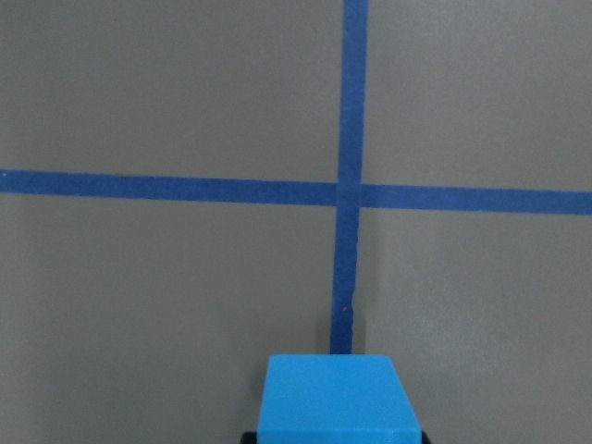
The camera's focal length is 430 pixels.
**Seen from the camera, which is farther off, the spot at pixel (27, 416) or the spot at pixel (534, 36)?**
The spot at pixel (27, 416), it's more distant.

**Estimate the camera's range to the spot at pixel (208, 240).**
It's about 7.3 in away.

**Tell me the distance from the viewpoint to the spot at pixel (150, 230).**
I'd estimate 7.3 in.

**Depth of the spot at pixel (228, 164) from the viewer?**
About 7.1 in.

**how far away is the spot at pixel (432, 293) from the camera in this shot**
It's 7.3 in away.

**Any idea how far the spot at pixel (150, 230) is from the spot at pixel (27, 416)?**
Approximately 4.2 in.

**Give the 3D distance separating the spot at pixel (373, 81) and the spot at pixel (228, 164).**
My estimate is 2.7 in.

